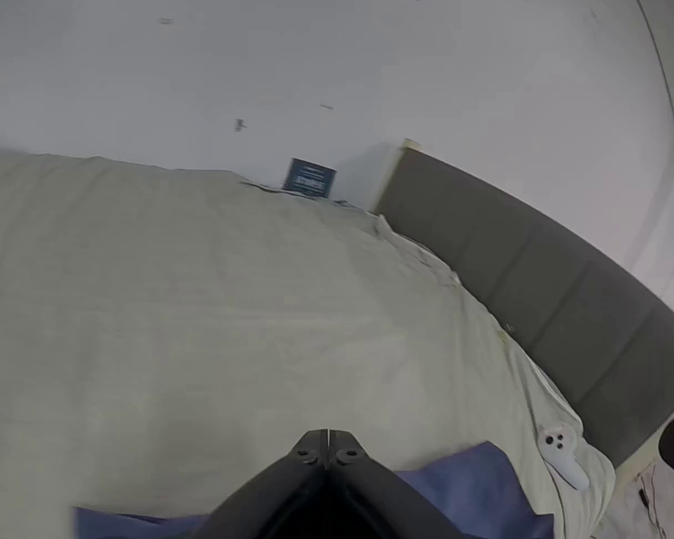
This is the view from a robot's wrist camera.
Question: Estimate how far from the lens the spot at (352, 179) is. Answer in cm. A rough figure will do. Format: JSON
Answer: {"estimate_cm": 122}

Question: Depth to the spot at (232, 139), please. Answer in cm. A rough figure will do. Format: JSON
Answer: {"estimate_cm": 98}

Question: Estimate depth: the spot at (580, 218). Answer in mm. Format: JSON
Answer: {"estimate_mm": 1815}

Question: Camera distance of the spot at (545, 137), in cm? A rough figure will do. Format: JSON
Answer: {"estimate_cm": 144}

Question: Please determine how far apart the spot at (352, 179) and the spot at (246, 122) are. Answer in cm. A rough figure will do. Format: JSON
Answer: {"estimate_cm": 47}

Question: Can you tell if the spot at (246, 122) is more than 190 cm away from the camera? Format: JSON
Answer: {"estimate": false}

